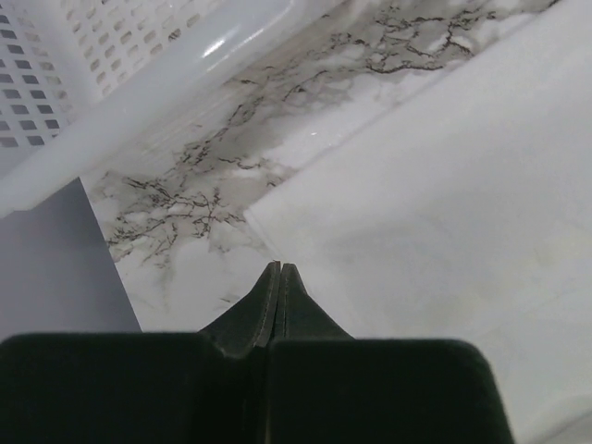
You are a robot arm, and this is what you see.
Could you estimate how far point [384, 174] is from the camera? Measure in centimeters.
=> 20.1 centimeters
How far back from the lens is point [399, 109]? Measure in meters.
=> 0.194 meters
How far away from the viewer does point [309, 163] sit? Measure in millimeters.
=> 215 millimeters
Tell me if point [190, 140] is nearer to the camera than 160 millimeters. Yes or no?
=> No
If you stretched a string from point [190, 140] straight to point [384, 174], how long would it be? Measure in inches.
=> 5.0 inches
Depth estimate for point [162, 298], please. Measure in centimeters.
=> 26.6 centimeters
